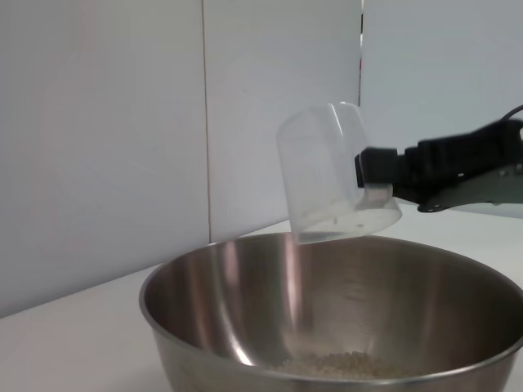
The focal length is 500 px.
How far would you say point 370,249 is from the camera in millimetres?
394

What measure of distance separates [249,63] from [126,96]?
20.9 cm

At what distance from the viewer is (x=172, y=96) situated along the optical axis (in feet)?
1.931

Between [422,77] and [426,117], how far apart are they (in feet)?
0.221

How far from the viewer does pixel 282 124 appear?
759 millimetres

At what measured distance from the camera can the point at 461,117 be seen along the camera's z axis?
817mm

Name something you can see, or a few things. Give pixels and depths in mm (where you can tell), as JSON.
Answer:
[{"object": "cup", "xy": [331, 174]}, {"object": "bowl", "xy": [213, 328], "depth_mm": 356}]

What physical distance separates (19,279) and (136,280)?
120 mm

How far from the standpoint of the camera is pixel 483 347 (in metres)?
0.303

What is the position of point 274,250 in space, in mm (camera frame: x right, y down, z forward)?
(15, 42, 400)

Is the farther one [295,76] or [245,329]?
[295,76]

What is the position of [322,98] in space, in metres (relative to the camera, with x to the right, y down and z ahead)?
(0.111, -0.167, 0.834)

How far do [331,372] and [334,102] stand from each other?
1.920 feet

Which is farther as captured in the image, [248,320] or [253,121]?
[253,121]

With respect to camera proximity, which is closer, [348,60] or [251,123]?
[251,123]

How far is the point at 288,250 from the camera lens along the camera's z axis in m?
0.403

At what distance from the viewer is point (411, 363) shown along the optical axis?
354mm

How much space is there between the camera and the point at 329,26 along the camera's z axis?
817mm
